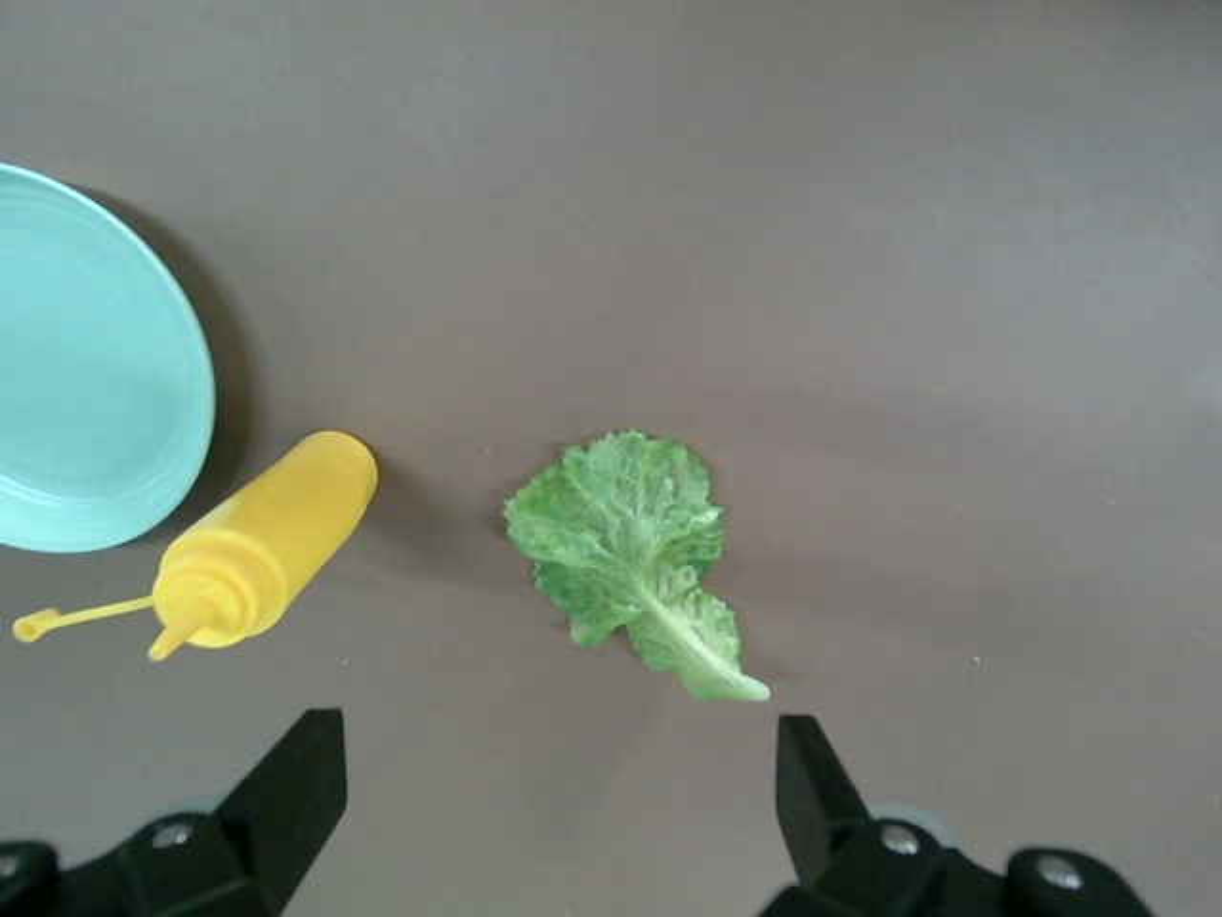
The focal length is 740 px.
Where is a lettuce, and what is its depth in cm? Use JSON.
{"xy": [634, 553], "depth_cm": 39.8}
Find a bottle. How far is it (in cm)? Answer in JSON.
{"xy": [251, 545], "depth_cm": 27.8}
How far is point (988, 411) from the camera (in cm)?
39.3
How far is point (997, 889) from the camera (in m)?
0.100
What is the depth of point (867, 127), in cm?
35.1
